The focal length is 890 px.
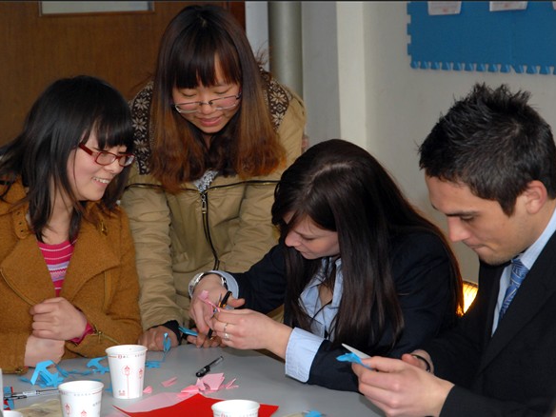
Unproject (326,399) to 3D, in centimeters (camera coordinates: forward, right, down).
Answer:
(206, 11, 44)

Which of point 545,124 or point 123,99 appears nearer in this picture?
point 545,124

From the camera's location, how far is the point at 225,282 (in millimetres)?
2588

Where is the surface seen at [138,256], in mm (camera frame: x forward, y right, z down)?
(2791, -437, 151)

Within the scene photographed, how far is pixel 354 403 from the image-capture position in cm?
204

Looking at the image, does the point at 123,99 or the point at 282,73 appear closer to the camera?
the point at 123,99

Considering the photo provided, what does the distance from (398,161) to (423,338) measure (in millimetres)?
2333

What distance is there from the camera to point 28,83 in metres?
4.66

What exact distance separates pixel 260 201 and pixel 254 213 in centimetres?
4

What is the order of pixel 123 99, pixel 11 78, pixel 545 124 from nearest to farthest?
1. pixel 545 124
2. pixel 123 99
3. pixel 11 78

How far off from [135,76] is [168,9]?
40 cm

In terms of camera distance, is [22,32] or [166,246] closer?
[166,246]

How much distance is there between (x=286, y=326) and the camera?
2.24m

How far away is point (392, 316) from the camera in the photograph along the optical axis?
7.34 ft

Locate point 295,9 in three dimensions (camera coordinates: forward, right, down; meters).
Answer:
(4.87, 0.10, -1.09)

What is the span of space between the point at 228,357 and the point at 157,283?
46 centimetres

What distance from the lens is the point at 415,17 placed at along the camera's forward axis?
4.26m

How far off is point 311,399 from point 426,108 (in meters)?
2.46

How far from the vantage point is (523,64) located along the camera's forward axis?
3535 millimetres

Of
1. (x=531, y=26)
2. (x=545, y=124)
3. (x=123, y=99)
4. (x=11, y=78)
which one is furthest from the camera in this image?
(x=11, y=78)

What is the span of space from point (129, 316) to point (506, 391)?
1183 millimetres

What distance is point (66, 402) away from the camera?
6.08 ft

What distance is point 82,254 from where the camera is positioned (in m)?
2.56
